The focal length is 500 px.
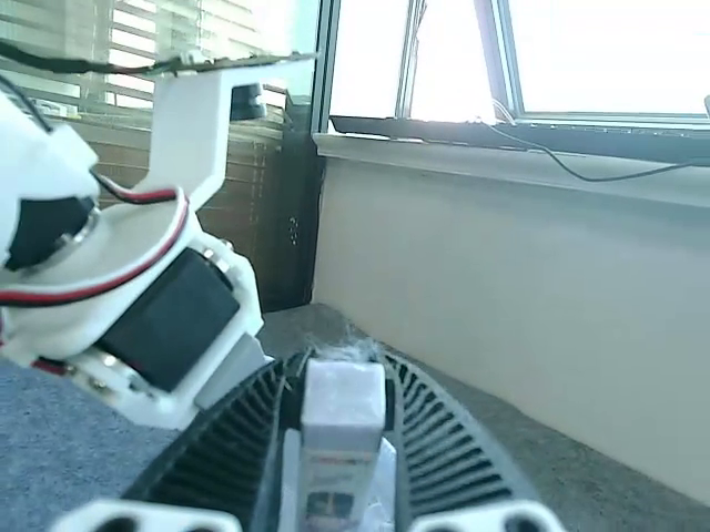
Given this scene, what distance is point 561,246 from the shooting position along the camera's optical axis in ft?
1.618

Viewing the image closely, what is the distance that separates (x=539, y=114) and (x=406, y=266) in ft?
0.921

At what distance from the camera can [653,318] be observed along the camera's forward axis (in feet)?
1.451

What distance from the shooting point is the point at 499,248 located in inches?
21.41

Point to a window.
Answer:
(598, 54)

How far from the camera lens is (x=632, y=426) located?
0.467 meters

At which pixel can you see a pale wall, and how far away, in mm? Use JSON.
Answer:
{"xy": [499, 288], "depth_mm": 551}

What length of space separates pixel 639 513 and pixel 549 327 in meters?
0.179

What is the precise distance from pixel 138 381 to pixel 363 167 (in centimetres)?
58.0

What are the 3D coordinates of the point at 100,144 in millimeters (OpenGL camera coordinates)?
(-314, 143, -588)

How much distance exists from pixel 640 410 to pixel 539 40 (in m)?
0.467

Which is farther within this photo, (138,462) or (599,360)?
(599,360)

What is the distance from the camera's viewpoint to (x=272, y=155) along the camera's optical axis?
27.96 inches

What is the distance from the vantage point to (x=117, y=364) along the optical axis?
0.120m

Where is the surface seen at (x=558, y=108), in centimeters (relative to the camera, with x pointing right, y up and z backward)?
(24.8, 20.7, -65.5)

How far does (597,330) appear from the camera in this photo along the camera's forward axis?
48.1 centimetres

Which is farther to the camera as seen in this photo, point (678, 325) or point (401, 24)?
point (401, 24)

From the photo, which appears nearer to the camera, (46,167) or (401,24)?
(46,167)

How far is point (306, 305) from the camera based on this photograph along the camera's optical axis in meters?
0.799
